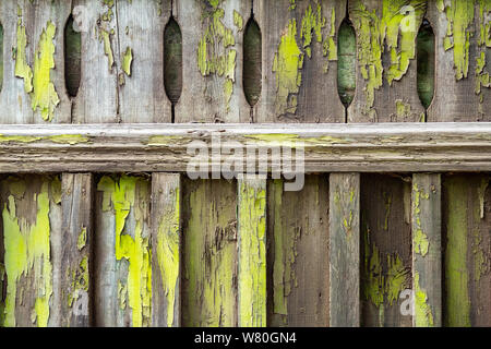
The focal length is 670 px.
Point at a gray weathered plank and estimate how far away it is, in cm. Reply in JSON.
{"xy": [345, 250], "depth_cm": 104.9}
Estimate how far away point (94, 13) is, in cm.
108.0
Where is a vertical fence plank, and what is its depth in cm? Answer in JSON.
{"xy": [166, 250], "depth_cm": 106.4}
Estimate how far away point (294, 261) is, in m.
1.073
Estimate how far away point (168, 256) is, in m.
1.065
